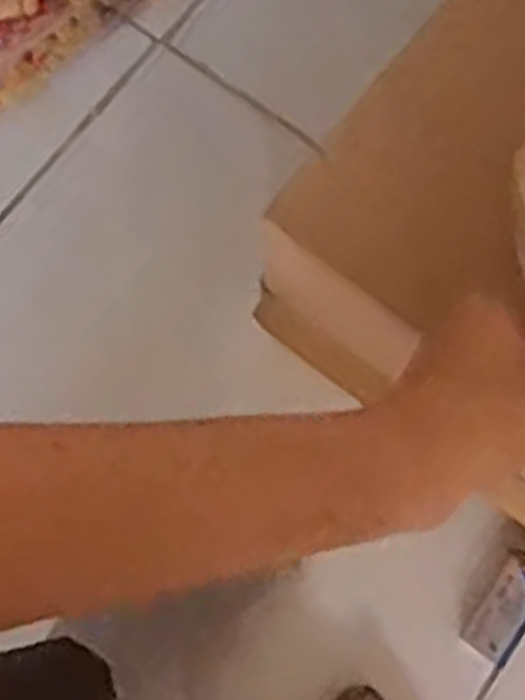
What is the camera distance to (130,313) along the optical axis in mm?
708

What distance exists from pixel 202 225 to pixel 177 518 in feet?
1.35

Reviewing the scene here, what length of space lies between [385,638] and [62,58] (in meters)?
0.41

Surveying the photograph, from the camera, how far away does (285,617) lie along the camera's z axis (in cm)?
61.8

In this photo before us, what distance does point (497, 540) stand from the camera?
604 mm

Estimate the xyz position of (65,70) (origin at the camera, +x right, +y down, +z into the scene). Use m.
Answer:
(-0.130, -0.185, 0.690)

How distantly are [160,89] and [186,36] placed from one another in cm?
4.2

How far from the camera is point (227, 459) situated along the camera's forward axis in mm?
318

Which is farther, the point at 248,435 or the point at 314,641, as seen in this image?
the point at 314,641

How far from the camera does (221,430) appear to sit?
316 mm

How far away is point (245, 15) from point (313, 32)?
0.05 m

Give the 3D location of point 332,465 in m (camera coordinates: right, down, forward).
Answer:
(0.022, 0.035, 0.328)

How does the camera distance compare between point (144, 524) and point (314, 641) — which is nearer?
point (144, 524)

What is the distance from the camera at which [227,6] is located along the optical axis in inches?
27.62

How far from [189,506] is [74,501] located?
0.03 metres

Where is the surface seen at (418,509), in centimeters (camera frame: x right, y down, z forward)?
(5.0, 5.0, 33.8)

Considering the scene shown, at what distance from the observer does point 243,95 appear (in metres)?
0.68

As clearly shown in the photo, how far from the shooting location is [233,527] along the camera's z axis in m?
0.32

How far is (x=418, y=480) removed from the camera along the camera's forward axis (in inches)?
13.15
